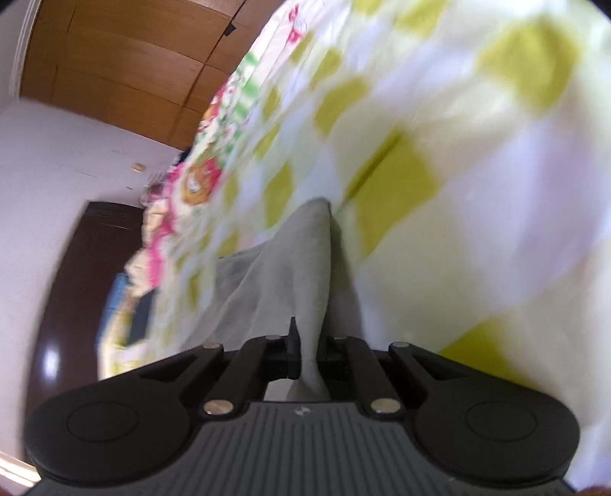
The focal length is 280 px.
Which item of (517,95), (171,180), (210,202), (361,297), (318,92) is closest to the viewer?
(517,95)

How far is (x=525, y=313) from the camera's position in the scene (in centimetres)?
6.2

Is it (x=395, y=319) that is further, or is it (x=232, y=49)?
(x=232, y=49)

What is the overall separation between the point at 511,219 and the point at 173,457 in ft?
0.347

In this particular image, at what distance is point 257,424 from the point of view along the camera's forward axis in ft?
0.168

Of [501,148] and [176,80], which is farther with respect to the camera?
[176,80]

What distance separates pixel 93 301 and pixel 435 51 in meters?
1.457

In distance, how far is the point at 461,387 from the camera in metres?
0.058

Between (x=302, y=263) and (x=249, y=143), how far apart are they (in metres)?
0.339

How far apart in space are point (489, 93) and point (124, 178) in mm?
2193

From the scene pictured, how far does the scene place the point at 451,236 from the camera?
0.303 ft

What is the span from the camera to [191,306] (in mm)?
395

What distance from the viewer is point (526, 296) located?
0.205 feet

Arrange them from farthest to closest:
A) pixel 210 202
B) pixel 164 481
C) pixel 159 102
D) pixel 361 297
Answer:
pixel 159 102 > pixel 210 202 > pixel 361 297 > pixel 164 481

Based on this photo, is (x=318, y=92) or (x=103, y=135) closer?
(x=318, y=92)

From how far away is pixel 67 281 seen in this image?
3.479ft

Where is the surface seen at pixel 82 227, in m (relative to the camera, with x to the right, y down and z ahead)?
(-1.249, -0.174, 1.265)

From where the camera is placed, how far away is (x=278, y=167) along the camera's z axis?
274 mm

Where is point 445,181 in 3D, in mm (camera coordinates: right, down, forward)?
(56, -30, 97)

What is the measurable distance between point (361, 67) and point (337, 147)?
8.3cm

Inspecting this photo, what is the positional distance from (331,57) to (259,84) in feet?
0.940

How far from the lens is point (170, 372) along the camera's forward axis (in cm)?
7.2

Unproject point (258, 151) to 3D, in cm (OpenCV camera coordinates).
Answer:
(-5.3, -13.1, 33.2)
